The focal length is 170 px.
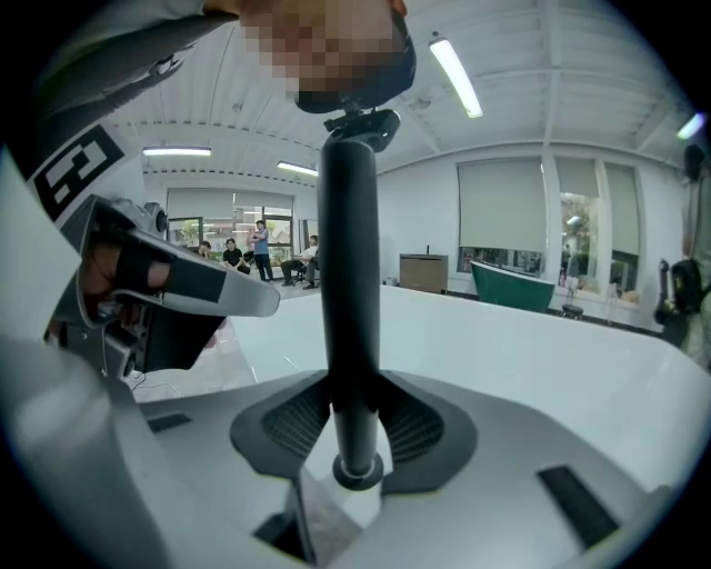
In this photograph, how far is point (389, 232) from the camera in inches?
143.61

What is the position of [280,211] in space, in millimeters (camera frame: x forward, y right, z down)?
(4478, -2279, -2218)

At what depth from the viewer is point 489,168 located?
212.8cm

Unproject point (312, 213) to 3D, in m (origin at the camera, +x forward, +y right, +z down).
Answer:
(4.764, -1.360, -2.203)

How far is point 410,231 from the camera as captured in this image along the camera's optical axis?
332.2 cm

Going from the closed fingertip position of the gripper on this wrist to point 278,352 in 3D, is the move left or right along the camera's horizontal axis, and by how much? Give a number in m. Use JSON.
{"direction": "left", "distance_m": 0.156}

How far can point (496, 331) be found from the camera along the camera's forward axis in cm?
36.4

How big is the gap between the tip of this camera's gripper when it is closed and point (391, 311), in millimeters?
459

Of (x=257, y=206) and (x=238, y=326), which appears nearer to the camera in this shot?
(x=238, y=326)

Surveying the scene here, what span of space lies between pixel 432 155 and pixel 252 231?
468.9cm

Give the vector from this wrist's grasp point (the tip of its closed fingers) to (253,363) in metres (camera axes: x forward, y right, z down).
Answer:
(0.167, -0.190, 0.093)

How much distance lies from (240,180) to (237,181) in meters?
0.091

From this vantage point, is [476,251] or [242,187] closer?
[476,251]

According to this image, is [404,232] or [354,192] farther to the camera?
[404,232]

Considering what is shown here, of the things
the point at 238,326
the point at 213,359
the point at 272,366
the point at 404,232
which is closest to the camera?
the point at 272,366

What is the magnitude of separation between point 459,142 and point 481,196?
1032mm

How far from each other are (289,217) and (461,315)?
5324mm

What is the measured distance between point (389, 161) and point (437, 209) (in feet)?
5.017

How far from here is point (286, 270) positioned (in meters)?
4.011

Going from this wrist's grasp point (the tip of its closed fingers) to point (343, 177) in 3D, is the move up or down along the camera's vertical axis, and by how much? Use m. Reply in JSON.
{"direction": "up", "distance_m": 0.105}

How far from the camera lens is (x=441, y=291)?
263.1cm

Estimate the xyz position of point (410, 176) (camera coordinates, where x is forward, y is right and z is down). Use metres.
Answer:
(3.078, 1.104, -2.322)

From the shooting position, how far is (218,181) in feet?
10.160

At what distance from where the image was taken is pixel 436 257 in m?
2.538

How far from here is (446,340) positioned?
1.190ft

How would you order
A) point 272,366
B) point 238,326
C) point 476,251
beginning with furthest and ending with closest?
point 476,251 → point 238,326 → point 272,366

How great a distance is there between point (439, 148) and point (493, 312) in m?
3.345
